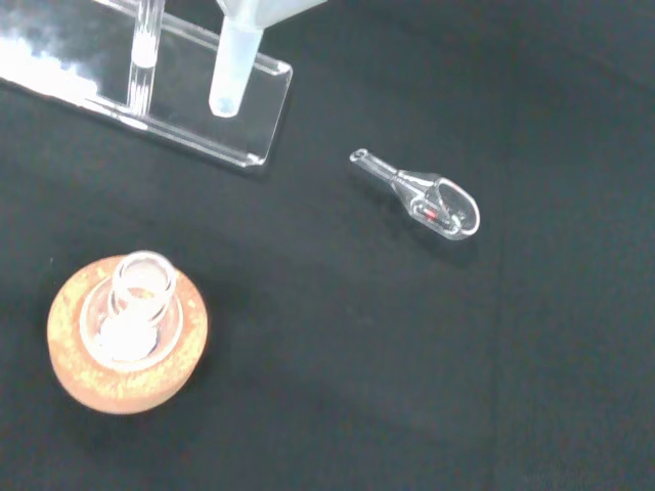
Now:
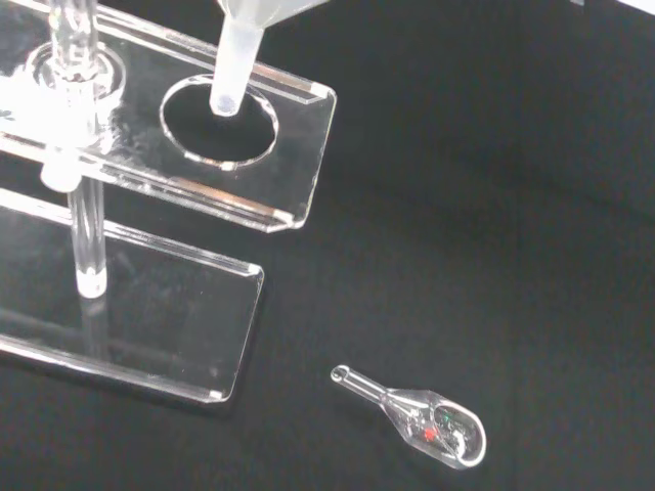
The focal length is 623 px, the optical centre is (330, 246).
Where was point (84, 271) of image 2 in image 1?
[142, 32]
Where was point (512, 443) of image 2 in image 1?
[500, 228]
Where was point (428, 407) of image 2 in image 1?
[433, 185]
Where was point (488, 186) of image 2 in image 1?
[489, 30]
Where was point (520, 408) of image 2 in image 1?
[508, 204]
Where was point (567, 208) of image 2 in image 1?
[557, 57]
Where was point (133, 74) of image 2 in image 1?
out of view
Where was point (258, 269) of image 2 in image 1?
[287, 68]
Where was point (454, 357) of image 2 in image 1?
[454, 159]
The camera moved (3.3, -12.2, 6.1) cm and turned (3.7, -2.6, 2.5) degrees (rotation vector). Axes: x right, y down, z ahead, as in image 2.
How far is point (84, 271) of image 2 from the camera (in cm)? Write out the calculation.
Same point in image 1: (142, 32)
Lens distortion: small
With the camera's turn undone = (142, 32) rotated by (-3.7, 2.6, -2.5) degrees = (168, 86)
Parallax in y = 86 - 271 = -185 px
Pixels from centre = 86 - 246 = -160 px
Depth = (focal length × move down - pixels from centre × move ahead) / parallax = (623 × (-12.2) - (-160) × 6.1) / (-185) = (-7600.6 - (-976)) / (-185) = -6624.6 / (-185) = 35.8 cm
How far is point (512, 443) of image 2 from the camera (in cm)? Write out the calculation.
Same point in image 1: (500, 228)
Lens distortion: small
With the camera's turn undone = (500, 228) rotated by (-3.7, 2.6, -2.5) degrees = (531, 260)
Parallax in y = 260 - 443 = -183 px
Pixels from centre = 260 - 246 = 14 px
Depth = (focal length × move down - pixels from centre × move ahead) / parallax = (623 × (-12.2) - 14 × 6.1) / (-183) = (-7600.6 - 85.4) / (-183) = -7686 / (-183) = 42.0 cm
